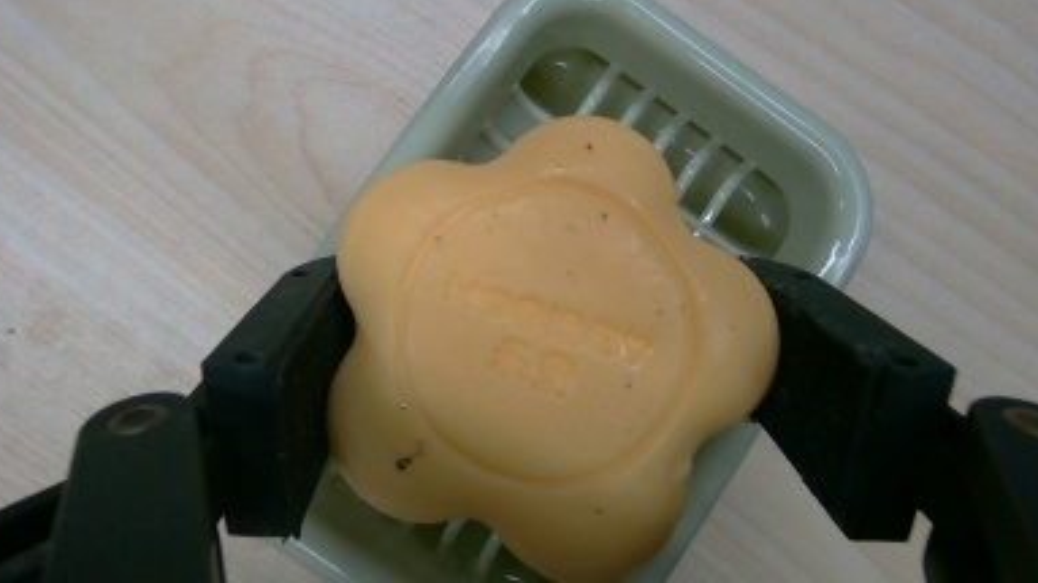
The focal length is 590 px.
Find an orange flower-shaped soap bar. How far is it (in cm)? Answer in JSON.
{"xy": [565, 351], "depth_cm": 7.1}
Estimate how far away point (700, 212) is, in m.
0.13
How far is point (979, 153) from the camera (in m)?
0.15
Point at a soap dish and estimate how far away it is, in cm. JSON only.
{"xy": [581, 50], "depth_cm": 12.5}
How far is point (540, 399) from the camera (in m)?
0.07
